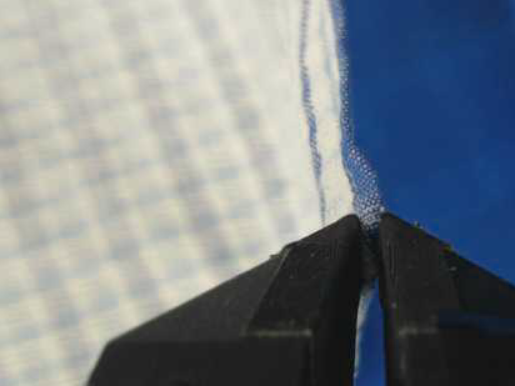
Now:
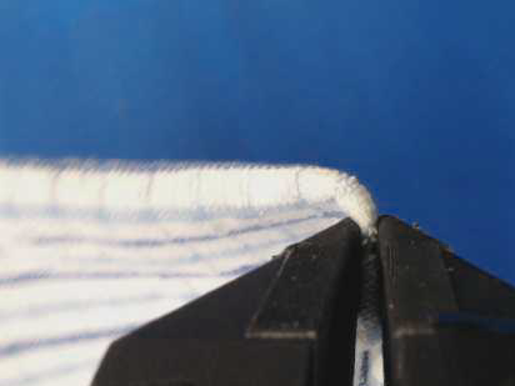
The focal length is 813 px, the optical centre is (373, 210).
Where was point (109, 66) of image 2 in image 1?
out of view
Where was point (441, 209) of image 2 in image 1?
out of view
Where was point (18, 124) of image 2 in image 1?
out of view
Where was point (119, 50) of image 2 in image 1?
out of view
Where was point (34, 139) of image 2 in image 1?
out of view
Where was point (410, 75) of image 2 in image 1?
out of view
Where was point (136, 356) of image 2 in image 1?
on the gripper
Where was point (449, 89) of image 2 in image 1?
out of view
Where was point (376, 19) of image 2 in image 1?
out of view
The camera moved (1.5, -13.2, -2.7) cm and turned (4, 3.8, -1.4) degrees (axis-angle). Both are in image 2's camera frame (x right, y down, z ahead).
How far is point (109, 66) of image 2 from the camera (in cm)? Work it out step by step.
Same point in image 1: out of view, so can't triangulate
Depth by eye ~ 38.2 cm
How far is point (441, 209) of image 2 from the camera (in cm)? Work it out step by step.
Same point in image 1: out of view, so can't triangulate
Depth by eye ~ 34.8 cm
